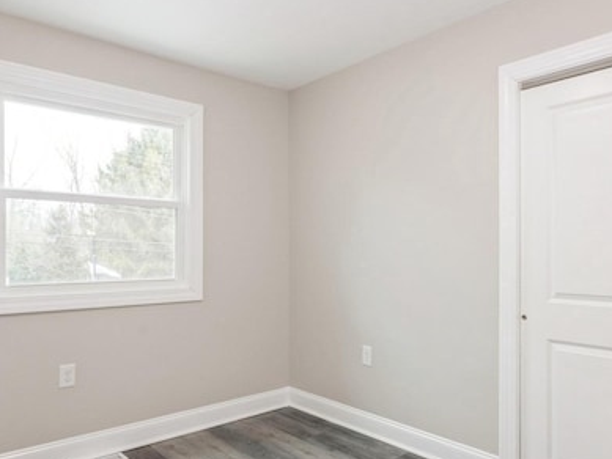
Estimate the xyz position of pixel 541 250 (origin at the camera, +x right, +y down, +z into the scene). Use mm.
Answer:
(1173, 106, 2298)

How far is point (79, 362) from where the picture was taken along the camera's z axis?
9.66ft

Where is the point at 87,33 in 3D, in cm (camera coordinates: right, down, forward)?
(-126, -113, 301)

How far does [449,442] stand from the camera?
261 centimetres

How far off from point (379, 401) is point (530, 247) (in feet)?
4.66

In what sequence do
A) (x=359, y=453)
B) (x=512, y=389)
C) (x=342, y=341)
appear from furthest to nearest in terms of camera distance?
(x=342, y=341) > (x=359, y=453) > (x=512, y=389)

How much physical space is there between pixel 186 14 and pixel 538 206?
2110mm

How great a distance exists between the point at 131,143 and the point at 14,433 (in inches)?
70.9

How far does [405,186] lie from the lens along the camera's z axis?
297cm

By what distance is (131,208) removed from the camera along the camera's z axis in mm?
3267

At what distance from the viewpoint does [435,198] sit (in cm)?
277

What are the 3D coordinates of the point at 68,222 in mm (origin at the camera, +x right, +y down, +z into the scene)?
(-1390, -35, 3020)

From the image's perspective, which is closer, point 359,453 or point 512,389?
point 512,389

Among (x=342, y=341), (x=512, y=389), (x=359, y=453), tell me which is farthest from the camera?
(x=342, y=341)

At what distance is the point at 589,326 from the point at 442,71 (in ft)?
5.19

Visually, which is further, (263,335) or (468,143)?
(263,335)

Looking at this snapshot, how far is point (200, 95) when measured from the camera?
351cm

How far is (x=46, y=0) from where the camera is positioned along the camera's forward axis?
2633mm

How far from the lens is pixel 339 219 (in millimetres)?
3477

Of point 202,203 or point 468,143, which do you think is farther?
point 202,203

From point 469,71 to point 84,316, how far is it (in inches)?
103

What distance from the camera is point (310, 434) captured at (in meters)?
3.17

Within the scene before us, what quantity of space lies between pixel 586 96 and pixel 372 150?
1.36 metres
